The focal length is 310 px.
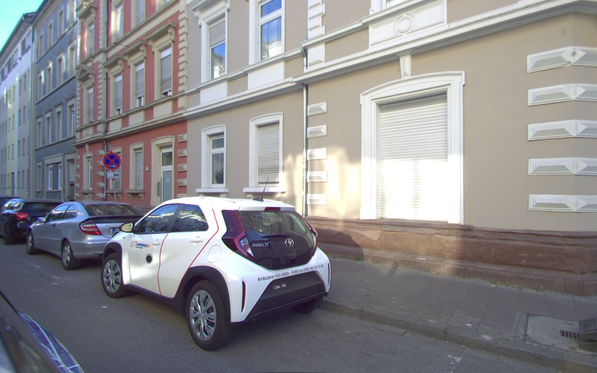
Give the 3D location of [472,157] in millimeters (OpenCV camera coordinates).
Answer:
(3104, -478, 5380)

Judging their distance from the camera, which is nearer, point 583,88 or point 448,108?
point 583,88

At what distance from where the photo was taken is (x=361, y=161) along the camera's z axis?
21.9 ft

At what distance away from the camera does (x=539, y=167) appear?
480 cm

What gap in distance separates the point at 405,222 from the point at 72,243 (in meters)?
6.67

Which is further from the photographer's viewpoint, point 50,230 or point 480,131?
point 50,230

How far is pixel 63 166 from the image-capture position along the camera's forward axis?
20289mm

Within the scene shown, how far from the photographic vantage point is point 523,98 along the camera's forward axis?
16.2ft

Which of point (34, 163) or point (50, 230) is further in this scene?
point (34, 163)

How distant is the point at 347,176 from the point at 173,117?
7603 millimetres

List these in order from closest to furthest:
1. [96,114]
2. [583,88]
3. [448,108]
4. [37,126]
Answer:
[583,88], [448,108], [96,114], [37,126]

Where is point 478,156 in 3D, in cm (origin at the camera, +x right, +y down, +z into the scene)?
(317, -48, 533)

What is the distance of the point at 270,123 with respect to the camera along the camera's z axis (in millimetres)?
8864

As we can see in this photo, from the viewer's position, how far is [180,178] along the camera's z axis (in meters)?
11.6

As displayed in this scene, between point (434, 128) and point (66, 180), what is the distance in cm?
2208

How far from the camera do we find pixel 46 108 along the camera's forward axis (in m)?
23.2

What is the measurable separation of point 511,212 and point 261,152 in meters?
6.25

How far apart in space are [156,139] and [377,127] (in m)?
9.45

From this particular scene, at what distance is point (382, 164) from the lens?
6.70 metres

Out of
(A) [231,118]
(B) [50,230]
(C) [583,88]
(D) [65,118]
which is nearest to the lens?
(C) [583,88]

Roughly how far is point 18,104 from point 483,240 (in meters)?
37.7

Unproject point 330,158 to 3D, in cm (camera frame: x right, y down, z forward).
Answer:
(86, -62, 720)

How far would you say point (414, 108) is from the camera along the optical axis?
248 inches
